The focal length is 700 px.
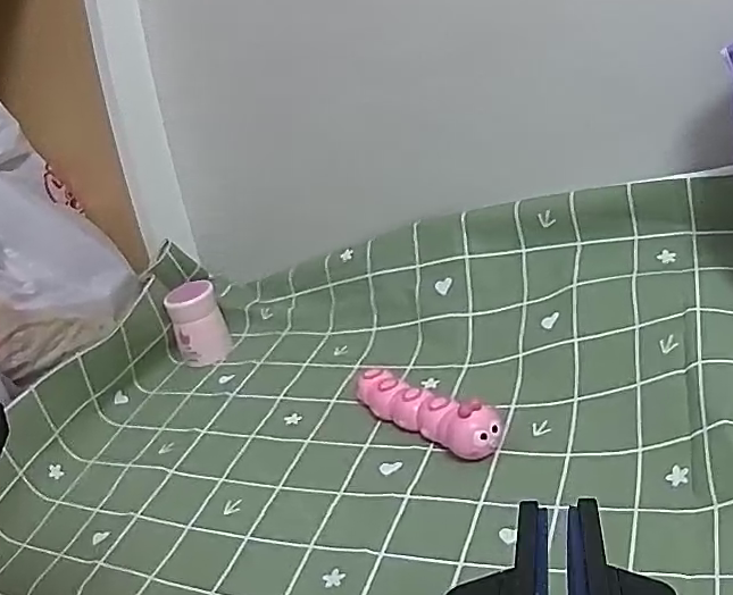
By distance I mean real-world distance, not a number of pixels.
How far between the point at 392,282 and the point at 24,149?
1.352ft

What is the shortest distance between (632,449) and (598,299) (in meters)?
0.13

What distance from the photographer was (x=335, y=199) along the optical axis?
25.66 inches

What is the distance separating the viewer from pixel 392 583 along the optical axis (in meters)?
0.37

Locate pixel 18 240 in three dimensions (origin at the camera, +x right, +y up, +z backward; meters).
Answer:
(-0.293, 0.051, -0.534)

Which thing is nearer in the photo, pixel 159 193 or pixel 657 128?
pixel 657 128

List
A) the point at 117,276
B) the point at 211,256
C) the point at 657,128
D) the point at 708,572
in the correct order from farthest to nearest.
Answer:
1. the point at 211,256
2. the point at 117,276
3. the point at 657,128
4. the point at 708,572

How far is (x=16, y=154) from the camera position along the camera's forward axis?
646 mm

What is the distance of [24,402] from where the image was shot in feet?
1.71

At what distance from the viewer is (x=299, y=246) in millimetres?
691

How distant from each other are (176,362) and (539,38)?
0.44 metres

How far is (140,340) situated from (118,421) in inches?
2.97

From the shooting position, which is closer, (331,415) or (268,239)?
(331,415)

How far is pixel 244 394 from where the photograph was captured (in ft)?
1.93

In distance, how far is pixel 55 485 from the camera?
0.53 meters

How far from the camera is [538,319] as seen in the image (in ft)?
1.74

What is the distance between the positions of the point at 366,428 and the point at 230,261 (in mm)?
299

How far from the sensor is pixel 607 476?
15.79 inches

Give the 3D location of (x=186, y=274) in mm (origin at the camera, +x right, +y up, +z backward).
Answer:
(-186, 25, -709)

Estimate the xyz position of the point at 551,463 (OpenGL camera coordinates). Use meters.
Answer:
(0.115, -0.105, -0.424)

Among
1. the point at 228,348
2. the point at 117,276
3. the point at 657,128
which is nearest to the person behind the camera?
the point at 657,128

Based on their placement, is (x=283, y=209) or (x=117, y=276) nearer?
(x=117, y=276)

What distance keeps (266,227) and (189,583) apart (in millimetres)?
380
